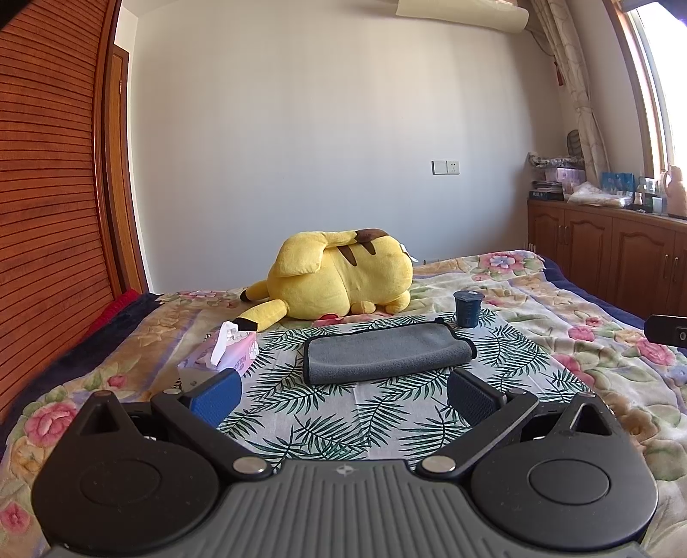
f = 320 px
<question>Measure the grey towel at <387, 352> to the pink tissue box at <228, 354>, straight line. Report lengths in centimetres. Number only.</question>
<answer>27.4</answer>
<question>Measure the palm-leaf cloth at <344, 412> to the dark blue cup at <468, 308>, straight line. Report lengths in centimetres. Number only.</question>
<answer>35.6</answer>
<question>Measure point <485, 244> to the yellow plush toy at <344, 275>, straight line. Report lengths in centimetres. Number only.</question>
<answer>138.1</answer>
